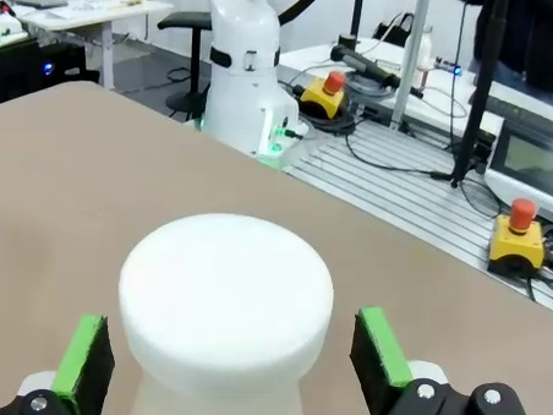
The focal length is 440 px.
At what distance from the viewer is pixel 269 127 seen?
2.437ft

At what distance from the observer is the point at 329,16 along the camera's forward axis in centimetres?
265.3

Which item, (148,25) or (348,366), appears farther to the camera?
(148,25)

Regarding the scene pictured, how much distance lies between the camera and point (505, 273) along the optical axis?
58.9 cm

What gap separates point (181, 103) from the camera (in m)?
2.847

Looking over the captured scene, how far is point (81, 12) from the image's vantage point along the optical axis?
1.539 meters

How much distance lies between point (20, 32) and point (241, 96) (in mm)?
1192

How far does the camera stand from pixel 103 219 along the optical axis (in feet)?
1.249

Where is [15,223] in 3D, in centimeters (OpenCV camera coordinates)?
(-23.9, 1.6, 35.8)

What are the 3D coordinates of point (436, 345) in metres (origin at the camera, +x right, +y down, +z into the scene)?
(0.120, 0.102, 0.305)

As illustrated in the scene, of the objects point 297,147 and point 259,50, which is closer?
point 259,50

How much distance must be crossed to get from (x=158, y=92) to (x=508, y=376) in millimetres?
3046

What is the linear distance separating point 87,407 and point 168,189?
342mm

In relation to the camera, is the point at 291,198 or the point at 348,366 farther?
the point at 291,198

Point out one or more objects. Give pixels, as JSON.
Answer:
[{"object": "stopper", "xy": [225, 295]}]

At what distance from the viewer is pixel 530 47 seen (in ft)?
3.996

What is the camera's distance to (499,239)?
1.888ft

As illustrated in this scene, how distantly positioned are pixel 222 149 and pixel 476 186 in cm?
53.3
